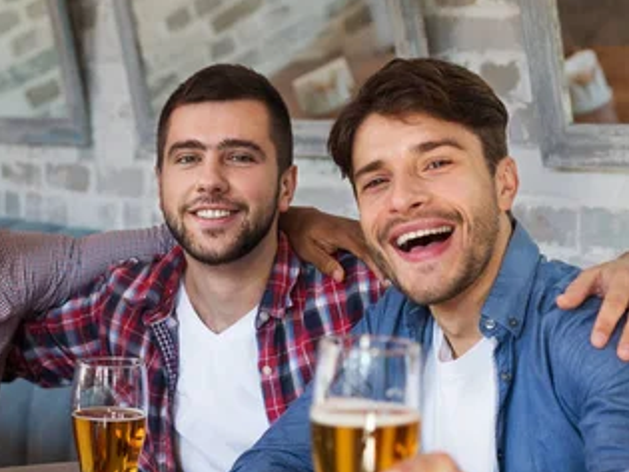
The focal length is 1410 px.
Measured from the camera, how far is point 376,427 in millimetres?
1051

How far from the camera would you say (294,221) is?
8.48 ft

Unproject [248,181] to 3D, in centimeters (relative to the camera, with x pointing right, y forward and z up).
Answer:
(-11, 243, 9)

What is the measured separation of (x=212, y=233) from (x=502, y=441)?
2.47 ft

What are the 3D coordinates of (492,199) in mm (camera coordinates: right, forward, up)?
(235, 1896, 49)

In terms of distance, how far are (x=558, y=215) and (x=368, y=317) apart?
0.87 m

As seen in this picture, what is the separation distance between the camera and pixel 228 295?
7.92ft

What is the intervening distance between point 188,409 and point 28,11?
8.01 feet

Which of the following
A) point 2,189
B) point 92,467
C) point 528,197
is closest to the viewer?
point 92,467

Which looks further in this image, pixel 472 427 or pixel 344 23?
pixel 344 23

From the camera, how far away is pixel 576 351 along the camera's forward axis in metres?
1.68

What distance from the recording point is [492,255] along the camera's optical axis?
1.88 meters

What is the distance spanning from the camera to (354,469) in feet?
3.47

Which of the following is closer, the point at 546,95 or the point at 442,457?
the point at 442,457

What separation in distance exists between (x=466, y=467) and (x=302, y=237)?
2.55ft

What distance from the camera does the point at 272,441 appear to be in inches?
73.3

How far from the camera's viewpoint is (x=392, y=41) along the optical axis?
3159mm

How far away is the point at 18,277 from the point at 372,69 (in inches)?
43.3

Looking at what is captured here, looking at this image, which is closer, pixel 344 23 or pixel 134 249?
pixel 134 249

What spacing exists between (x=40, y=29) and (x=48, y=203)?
1.87 ft

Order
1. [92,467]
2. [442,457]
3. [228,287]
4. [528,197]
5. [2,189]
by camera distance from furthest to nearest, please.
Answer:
1. [2,189]
2. [528,197]
3. [228,287]
4. [92,467]
5. [442,457]

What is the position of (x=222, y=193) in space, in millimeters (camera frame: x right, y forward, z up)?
(-156, 2391, 73)

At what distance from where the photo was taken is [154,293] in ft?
8.09
